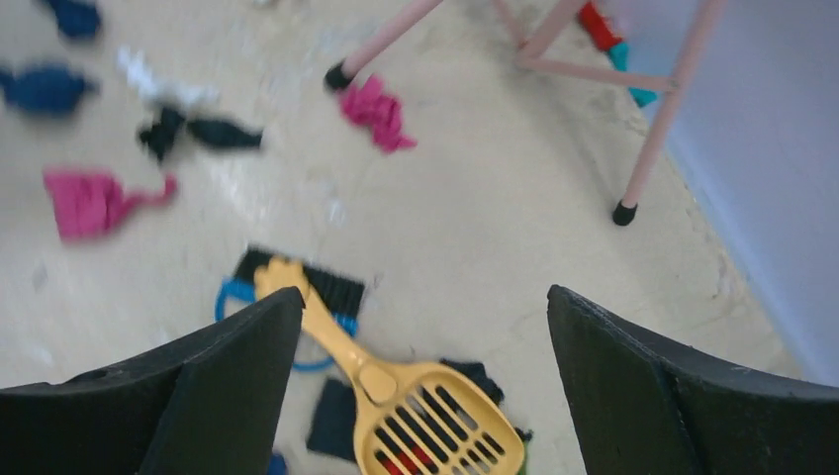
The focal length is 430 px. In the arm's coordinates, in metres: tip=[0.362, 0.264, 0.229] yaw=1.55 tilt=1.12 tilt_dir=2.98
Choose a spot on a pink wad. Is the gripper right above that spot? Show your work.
Pink wad: pixel (91, 202)
Spot straight below the gripper: (357, 345)
Offset right in the image ≈ -0.192 m
Offset up in the image ≈ 0.096 m
Image right, in the arm's axes = (cos(yaw), sin(yaw)) = (cos(1.55), sin(1.55)) = (0.021, 1.000)
Image up, in the arm's axes = (-sin(yaw), cos(yaw)) = (-1.000, 0.021)
Move = offset right × image right + offset up × image up = -0.192 × (0.021, 1.000) + 0.096 × (-1.000, 0.021) = (-0.100, -0.190) m
New position = tip + move = (0.362, 0.264) + (-0.100, -0.190) = (0.262, 0.074) m
Distance to move = √((-0.100)² + (-0.190)²) = 0.215 m
Lined up (within 0.02 m)? 0.215 ≥ 0.02, so no
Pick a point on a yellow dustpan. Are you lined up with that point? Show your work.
Yellow dustpan: pixel (432, 427)
Spot straight below the gripper: (357, 345)
Offset right in the image ≈ 0.062 m
Offset up in the image ≈ -0.060 m
Image right, in the arm's axes = (cos(yaw), sin(yaw)) = (cos(1.55), sin(1.55)) = (0.021, 1.000)
Image up, in the arm's axes = (-sin(yaw), cos(yaw)) = (-1.000, 0.021)
Move = offset right × image right + offset up × image up = 0.062 × (0.021, 1.000) + (-0.060) × (-1.000, 0.021) = (0.061, 0.061) m
New position = tip + move = (0.362, 0.264) + (0.061, 0.061) = (0.423, 0.325) m
Distance to move = √(0.061² + 0.061²) = 0.086 m
Lined up (within 0.02 m)? 0.086 ≥ 0.02, so no
